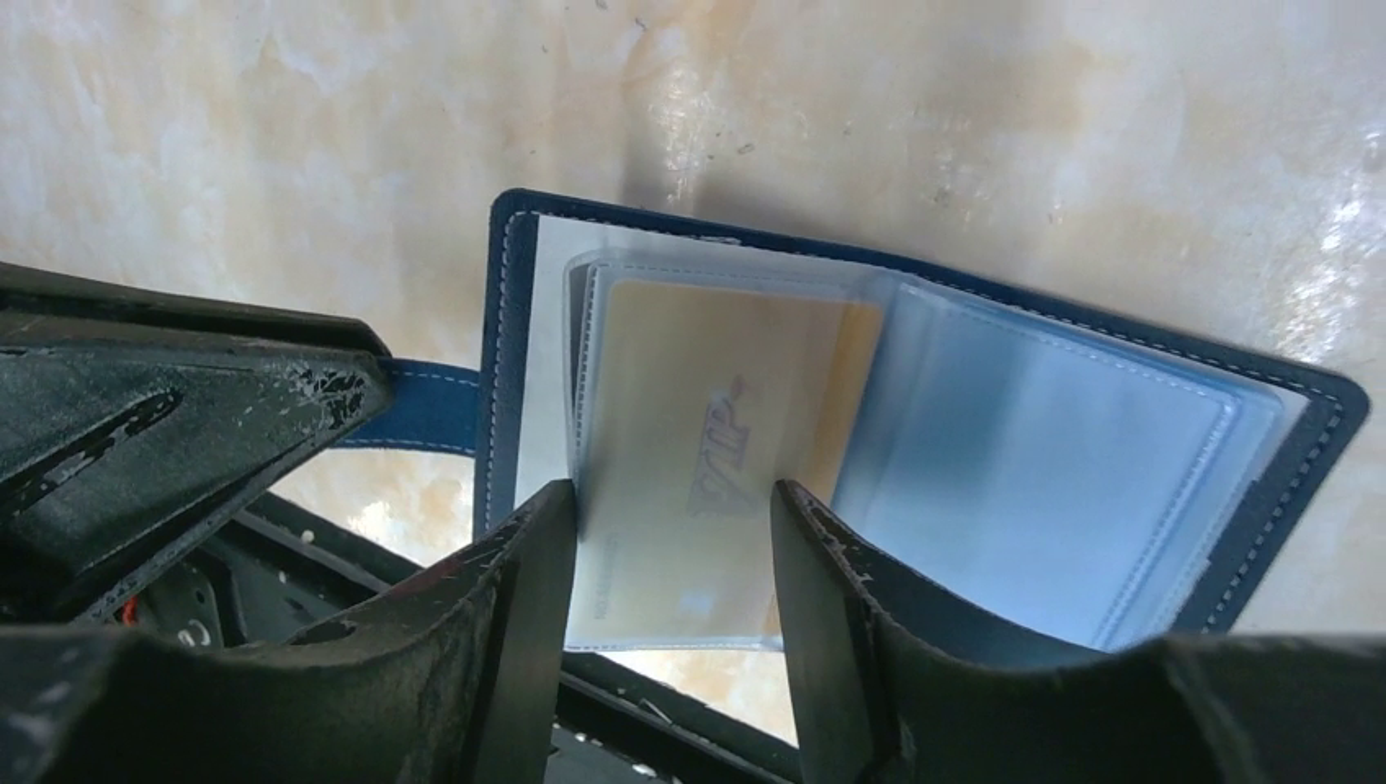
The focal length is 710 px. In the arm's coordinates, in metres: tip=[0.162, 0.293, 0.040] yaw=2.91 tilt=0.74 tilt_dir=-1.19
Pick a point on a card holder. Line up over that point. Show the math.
Card holder: at (1089, 456)
Going straight down, the gripper lands at: (675, 494)
Error right in the image: about 0.076 m
Error up in the image: about 0.015 m
Image right, in the arm's axes = (cos(yaw), sin(yaw)) = (cos(2.91), sin(2.91)) = (-0.973, 0.230)
Image up, in the arm's axes = (-sin(yaw), cos(yaw)) = (-0.230, -0.973)
Move = error right * image right + error up * image up = 0.076 * (-0.973, 0.230) + 0.015 * (-0.230, -0.973) = (-0.077, 0.003) m
Target = tip + move = (0.162, 0.293) + (-0.077, 0.003) = (0.085, 0.296) m
Length of the move = sqrt((-0.077)^2 + 0.003^2) = 0.077 m
Lined up before the move (within 0.02 m)? 0.077 >= 0.02, so no
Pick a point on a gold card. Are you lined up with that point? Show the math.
Gold card: at (734, 368)
Going straight down, the gripper lands at: (675, 494)
Error right in the image: about 0.011 m
Error up in the image: about 0.027 m
Image right, in the arm's axes = (cos(yaw), sin(yaw)) = (cos(2.91), sin(2.91)) = (-0.973, 0.230)
Image up, in the arm's axes = (-sin(yaw), cos(yaw)) = (-0.230, -0.973)
Move = error right * image right + error up * image up = 0.011 * (-0.973, 0.230) + 0.027 * (-0.230, -0.973) = (-0.017, -0.024) m
Target = tip + move = (0.162, 0.293) + (-0.017, -0.024) = (0.145, 0.269) m
Length of the move = sqrt((-0.017)^2 + (-0.024)^2) = 0.029 m
Lined up (within 0.02 m)? 0.029 >= 0.02, so no
